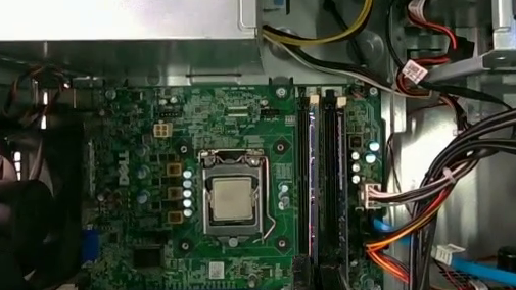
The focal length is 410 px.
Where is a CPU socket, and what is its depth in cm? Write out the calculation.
Position in the image: (234, 174)
Opposite edges: (233, 150), (235, 236)
Span in pixels = √((235 - 233)² + (236 - 150)²) = 86 px
Physical span ≈ 6.6 cm
Distance = focal length × physical span / span in pixels = 410 × 6.6 / 86 = 31.5 cm
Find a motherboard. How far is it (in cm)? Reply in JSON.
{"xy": [195, 207], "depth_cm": 31.4}
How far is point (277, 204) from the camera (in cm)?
31.8
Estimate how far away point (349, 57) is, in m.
0.333
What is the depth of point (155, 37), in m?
0.176
